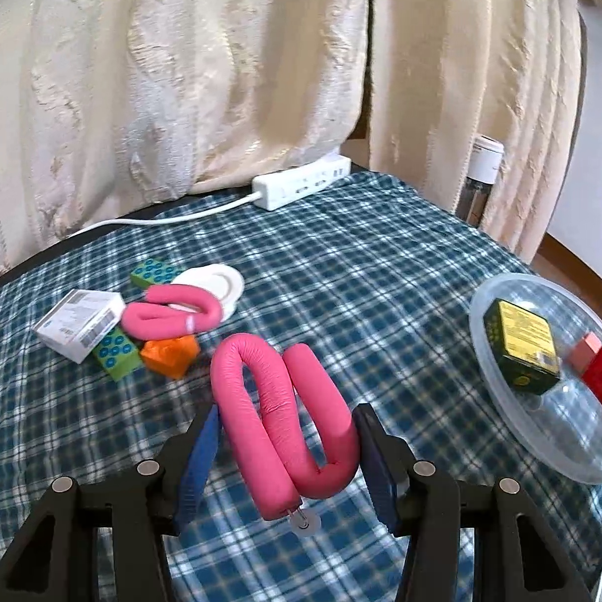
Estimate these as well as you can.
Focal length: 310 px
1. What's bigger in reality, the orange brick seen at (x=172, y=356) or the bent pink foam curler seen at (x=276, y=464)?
bent pink foam curler
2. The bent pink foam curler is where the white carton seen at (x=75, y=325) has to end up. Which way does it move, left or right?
right
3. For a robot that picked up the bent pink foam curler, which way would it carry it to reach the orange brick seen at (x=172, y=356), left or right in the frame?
left
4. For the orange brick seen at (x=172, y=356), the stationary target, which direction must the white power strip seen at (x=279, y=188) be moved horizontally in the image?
left
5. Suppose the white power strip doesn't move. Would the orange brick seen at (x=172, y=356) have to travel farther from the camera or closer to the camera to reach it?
farther
